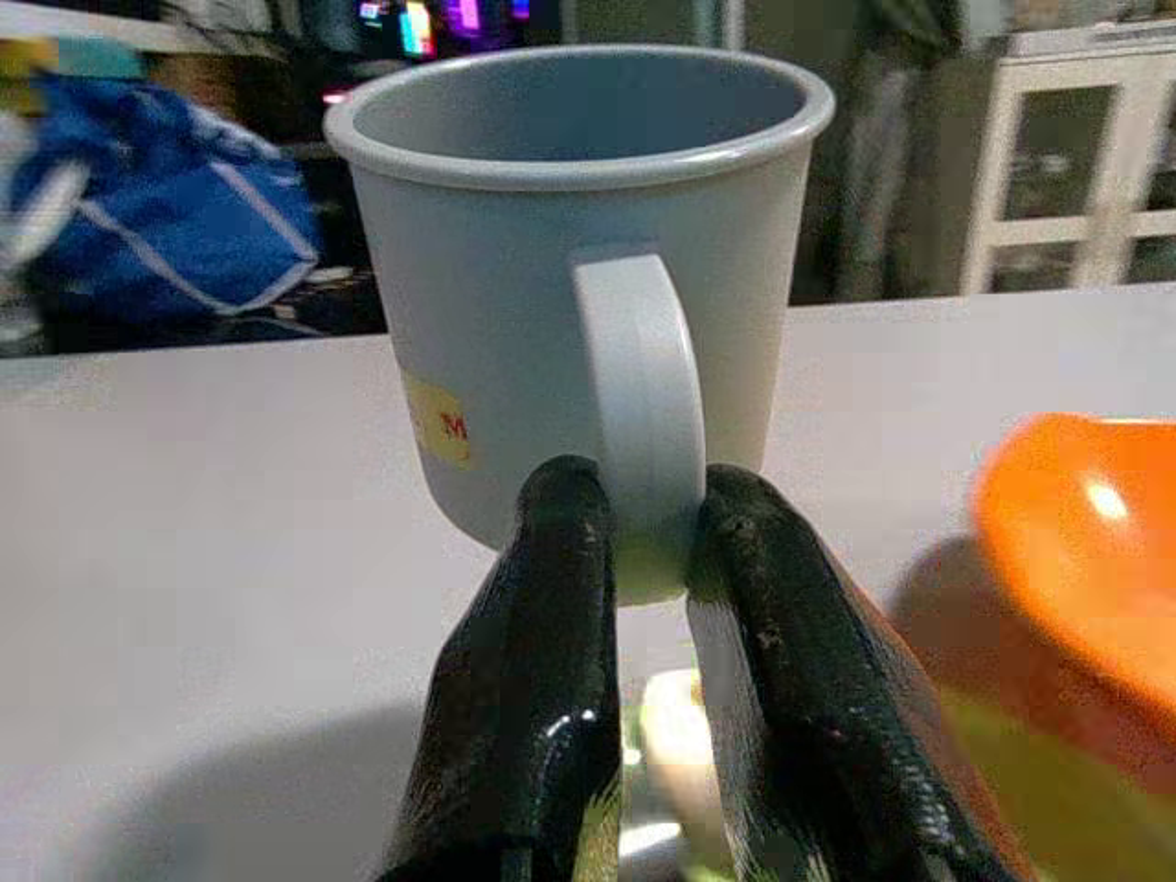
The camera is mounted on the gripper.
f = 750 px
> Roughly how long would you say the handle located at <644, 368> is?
Approximately 4.5cm.
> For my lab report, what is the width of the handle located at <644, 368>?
Approximately 1.2cm.
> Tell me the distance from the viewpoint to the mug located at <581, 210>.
Approximately 9.9cm.
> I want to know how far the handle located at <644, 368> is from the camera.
Approximately 8.7cm.
